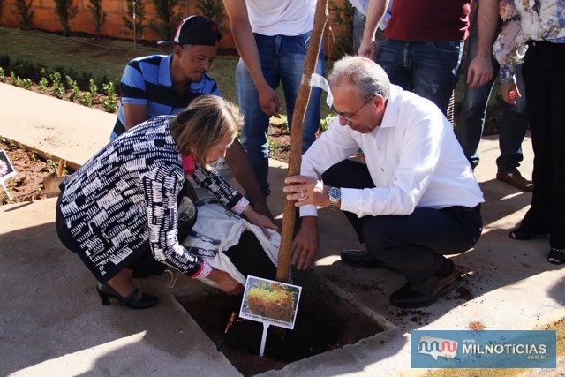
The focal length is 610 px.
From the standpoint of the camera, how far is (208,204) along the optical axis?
3.23 metres

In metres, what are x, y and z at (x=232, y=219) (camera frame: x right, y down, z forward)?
(-0.25, 0.16, 3.10)

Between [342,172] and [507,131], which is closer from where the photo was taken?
[342,172]

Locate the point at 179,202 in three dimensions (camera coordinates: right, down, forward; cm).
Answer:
(-48, 7, 287)

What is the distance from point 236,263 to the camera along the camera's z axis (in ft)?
10.3

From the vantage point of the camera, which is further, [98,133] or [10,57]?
[10,57]

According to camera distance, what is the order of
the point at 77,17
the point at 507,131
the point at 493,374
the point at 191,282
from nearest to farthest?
1. the point at 493,374
2. the point at 191,282
3. the point at 507,131
4. the point at 77,17

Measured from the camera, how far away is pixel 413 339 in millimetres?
2703

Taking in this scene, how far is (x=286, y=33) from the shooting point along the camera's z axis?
3.58m

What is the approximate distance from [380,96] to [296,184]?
55 cm

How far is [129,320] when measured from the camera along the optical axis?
9.11ft

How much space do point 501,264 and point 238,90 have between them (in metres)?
1.84

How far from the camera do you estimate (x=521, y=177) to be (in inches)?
176

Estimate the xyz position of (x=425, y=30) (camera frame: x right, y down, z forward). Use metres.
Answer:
(0.84, -0.94, 3.62)

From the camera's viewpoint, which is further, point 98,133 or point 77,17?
point 77,17

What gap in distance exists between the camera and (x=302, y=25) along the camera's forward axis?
142 inches

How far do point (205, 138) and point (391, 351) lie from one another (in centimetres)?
121

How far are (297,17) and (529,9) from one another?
1.27 m

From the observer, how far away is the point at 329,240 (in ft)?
11.8

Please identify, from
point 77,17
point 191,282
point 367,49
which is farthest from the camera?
point 77,17

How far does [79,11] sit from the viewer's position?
9.85 m

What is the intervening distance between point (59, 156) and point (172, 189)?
2.40 meters

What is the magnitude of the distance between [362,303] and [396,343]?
357 mm
